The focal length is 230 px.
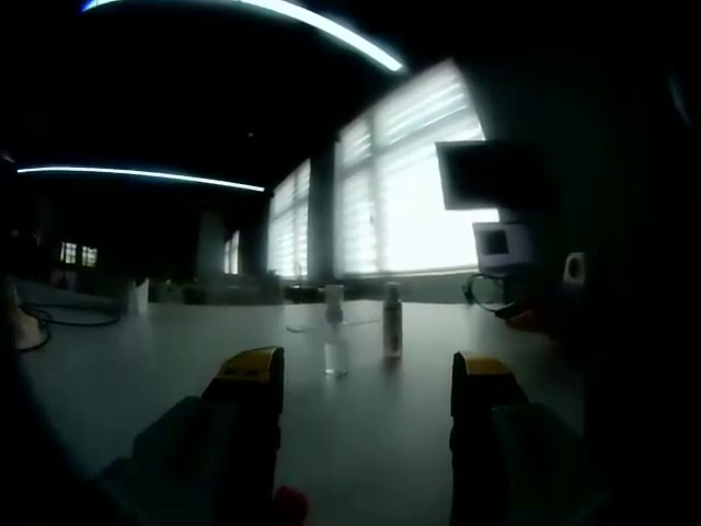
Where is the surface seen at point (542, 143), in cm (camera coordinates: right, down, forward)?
(100.6, -59.8, 85.8)

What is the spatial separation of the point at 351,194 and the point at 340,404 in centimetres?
235.3

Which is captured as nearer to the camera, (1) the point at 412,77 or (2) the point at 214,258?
(1) the point at 412,77

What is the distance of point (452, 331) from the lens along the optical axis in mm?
492

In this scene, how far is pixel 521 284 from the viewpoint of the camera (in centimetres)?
88.1

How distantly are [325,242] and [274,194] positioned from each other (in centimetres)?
224.4

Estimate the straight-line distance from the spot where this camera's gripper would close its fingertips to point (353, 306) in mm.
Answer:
1053

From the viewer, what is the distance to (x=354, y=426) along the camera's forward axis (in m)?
0.158

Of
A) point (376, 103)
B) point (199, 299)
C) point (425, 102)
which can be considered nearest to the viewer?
point (199, 299)

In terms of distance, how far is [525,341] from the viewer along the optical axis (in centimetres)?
31.8

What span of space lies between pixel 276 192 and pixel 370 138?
2610 mm

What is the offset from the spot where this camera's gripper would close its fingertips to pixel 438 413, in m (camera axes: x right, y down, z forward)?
(0.077, 0.096, 0.043)

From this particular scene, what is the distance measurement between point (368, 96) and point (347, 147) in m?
0.681

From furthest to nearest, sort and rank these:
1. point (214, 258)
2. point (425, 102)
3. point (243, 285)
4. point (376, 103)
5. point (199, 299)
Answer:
point (214, 258)
point (376, 103)
point (425, 102)
point (243, 285)
point (199, 299)

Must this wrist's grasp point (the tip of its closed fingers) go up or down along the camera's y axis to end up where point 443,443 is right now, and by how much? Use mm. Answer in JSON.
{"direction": "down", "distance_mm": 90}

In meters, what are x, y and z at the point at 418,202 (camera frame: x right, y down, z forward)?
(0.476, -0.394, 1.727)

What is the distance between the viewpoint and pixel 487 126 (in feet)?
3.699

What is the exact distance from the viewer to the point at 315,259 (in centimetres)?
286.4

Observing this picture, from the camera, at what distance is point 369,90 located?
227.1 centimetres

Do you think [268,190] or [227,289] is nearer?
[227,289]

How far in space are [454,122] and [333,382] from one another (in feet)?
5.981

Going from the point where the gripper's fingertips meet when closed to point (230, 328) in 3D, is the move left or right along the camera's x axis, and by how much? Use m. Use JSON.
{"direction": "left", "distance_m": 0.340}

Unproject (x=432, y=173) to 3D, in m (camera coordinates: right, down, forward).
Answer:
(0.565, -0.601, 1.630)

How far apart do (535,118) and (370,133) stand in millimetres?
1675

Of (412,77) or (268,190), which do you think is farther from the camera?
(268,190)

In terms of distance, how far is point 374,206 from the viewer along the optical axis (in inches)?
83.71

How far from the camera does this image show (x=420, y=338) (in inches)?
18.26
